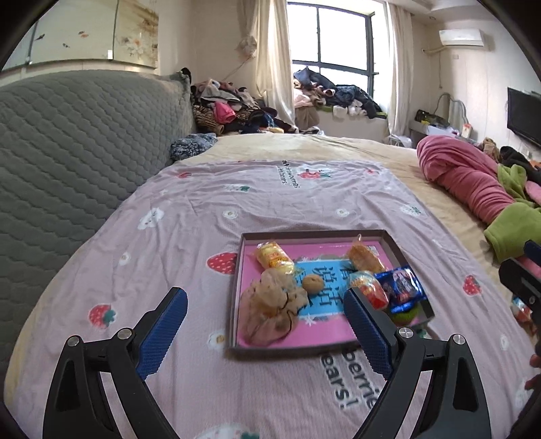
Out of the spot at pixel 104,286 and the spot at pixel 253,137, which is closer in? the spot at pixel 104,286
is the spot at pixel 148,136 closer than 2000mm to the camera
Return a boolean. true
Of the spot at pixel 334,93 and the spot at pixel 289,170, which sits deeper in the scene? the spot at pixel 334,93
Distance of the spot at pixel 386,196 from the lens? 578mm
